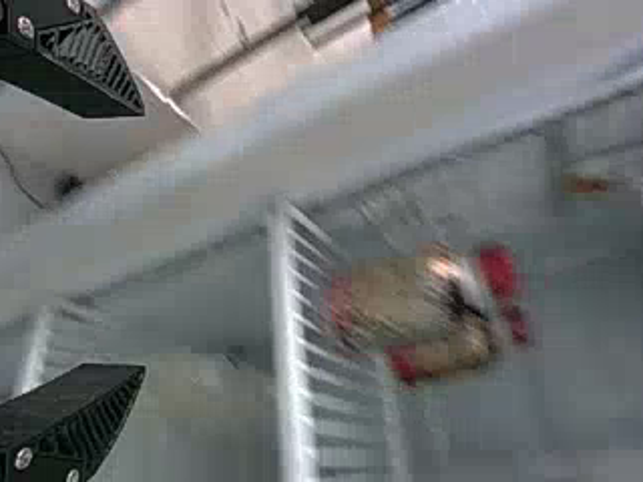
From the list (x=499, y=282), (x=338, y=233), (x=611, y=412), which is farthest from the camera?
(x=611, y=412)

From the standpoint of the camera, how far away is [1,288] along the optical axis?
0.416 m

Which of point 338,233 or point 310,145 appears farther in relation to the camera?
point 338,233

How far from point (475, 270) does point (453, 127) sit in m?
0.095

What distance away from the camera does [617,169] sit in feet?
1.150

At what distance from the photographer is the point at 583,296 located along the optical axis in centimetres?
51.8

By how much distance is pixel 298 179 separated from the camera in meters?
0.319

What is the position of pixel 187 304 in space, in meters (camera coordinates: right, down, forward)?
(-0.151, 0.071, 0.485)

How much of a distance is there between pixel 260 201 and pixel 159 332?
30.6 centimetres

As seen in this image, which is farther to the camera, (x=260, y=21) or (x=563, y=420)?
(x=260, y=21)

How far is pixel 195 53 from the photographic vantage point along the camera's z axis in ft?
4.503

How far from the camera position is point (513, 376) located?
52.2cm

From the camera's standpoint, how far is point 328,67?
0.283 m

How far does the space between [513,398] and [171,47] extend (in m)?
1.250

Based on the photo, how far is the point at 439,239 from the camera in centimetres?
42.3

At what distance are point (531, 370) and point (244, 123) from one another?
435 mm

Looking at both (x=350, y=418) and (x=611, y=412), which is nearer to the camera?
(x=350, y=418)

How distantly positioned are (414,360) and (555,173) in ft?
0.663

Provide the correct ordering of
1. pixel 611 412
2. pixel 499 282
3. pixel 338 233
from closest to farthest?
pixel 499 282, pixel 338 233, pixel 611 412

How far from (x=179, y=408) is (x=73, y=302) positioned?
160mm

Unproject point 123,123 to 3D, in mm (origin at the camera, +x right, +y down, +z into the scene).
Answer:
(-551, -328, 1183)

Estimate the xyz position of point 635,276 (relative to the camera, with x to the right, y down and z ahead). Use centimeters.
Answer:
(35.2, 3.9, 50.1)

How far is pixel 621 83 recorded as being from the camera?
0.898 ft
